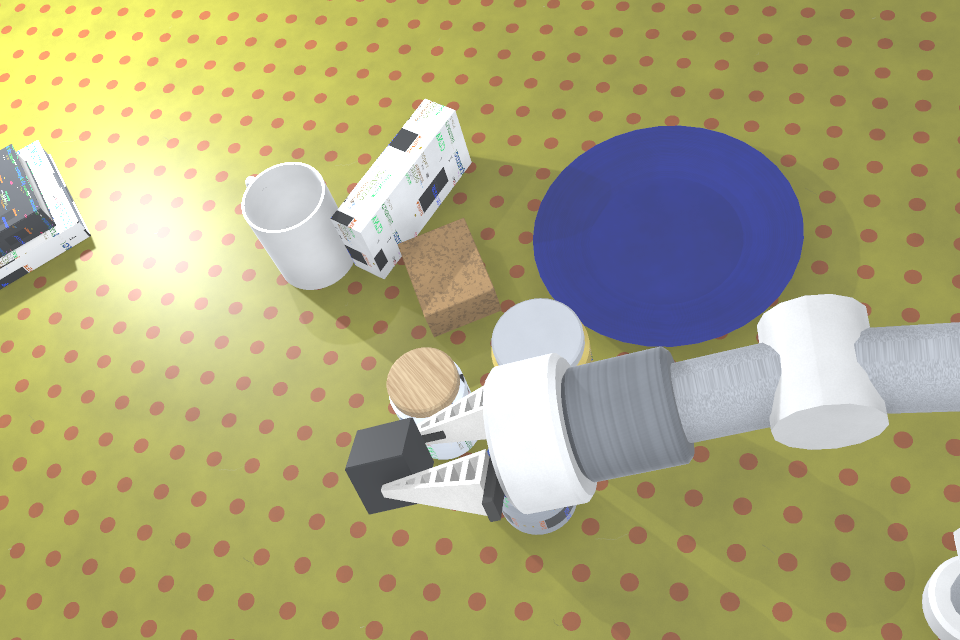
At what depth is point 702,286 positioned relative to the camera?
99.9 centimetres

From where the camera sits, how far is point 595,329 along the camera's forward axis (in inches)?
38.50

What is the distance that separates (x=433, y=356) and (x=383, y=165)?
0.806 feet

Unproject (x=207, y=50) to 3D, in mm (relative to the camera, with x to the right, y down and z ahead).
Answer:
(-350, -347, 1311)

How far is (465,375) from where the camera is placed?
39.55 inches

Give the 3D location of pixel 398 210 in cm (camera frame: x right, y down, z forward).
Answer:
(-8.4, -11.2, 104.7)

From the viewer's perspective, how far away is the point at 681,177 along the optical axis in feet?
3.50

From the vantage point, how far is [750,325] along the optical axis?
97.3 cm

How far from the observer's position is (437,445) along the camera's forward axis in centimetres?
92.8

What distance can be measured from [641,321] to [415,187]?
0.27m

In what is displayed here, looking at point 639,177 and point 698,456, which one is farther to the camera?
point 639,177

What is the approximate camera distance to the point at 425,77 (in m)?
1.21

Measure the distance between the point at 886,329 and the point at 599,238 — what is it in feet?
1.88

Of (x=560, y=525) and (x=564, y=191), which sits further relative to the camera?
(x=564, y=191)

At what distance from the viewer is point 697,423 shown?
50.3cm

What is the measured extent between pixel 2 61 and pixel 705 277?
3.259 ft

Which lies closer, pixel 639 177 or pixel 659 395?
pixel 659 395
